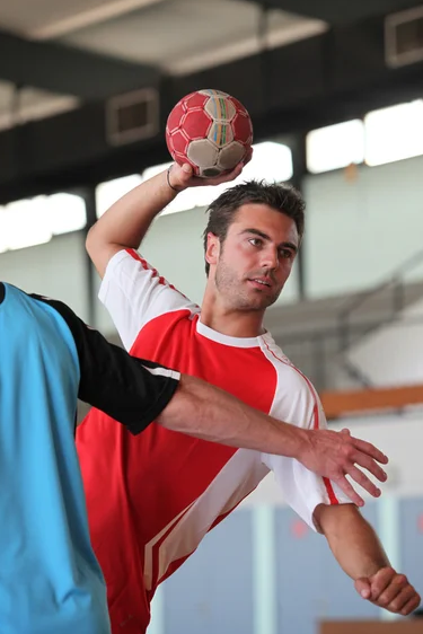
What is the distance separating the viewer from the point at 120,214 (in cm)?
323

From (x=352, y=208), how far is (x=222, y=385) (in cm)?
1038

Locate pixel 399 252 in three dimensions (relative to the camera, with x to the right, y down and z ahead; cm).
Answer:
(191, -66, 1271)

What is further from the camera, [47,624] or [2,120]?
[2,120]

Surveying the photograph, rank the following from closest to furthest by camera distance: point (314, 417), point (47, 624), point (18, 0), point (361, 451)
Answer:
point (47, 624) < point (361, 451) < point (314, 417) < point (18, 0)

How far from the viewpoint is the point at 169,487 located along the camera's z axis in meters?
2.84

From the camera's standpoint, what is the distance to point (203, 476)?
2848 mm

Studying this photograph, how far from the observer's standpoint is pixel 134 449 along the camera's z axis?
2827 millimetres

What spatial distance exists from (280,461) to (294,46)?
9.95 metres

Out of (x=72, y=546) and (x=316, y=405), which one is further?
(x=316, y=405)

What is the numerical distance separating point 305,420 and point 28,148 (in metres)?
11.7

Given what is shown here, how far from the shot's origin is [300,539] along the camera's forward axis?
10396mm

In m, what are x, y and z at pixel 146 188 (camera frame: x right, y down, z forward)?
(-0.16, -0.32, 3.16)

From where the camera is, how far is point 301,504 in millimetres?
2650

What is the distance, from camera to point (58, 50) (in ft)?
41.2

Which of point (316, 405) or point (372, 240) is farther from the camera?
point (372, 240)

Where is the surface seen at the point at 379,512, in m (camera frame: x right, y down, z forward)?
(1.34, 1.56, 9.99)

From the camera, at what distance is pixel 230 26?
39.8 ft

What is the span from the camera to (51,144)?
1391cm

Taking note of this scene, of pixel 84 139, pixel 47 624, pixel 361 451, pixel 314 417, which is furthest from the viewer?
pixel 84 139

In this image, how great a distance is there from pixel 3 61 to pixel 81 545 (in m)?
11.0

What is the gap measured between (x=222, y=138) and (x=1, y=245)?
12.4 m

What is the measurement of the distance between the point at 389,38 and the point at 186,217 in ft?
11.1
